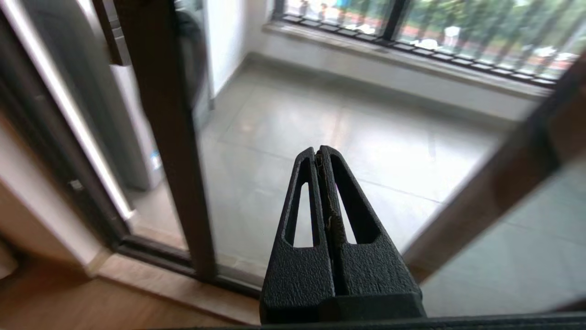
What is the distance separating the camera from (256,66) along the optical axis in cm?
213.0

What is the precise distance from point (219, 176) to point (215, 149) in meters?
0.178

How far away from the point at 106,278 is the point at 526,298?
175.0 cm

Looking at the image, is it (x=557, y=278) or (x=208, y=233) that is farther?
(x=557, y=278)

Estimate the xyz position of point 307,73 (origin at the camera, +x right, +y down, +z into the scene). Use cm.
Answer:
(10.2, -67.7, 216.6)

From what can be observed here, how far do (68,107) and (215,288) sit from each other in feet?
2.506

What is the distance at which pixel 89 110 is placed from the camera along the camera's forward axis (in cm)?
103.0

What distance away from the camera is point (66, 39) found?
2.719 feet

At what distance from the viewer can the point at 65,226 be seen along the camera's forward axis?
0.912 meters

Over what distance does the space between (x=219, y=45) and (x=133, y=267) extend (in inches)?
48.53

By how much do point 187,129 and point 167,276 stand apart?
82.5 cm

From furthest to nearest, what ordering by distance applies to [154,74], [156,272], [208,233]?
[156,272] → [208,233] → [154,74]

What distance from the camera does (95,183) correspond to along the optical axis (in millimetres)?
915

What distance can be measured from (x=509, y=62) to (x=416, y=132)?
880 millimetres

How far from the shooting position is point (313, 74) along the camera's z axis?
2.164m

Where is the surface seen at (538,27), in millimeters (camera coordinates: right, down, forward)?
(1573, -886, 1875)

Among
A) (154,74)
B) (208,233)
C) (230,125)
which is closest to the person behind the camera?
(154,74)

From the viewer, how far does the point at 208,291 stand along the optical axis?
109.7 cm

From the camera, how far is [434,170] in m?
1.795

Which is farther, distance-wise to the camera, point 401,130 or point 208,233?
point 401,130

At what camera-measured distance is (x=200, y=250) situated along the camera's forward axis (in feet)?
2.938

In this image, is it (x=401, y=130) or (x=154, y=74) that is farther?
(x=401, y=130)

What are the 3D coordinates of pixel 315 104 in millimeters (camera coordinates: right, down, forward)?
(141, -405, 1975)
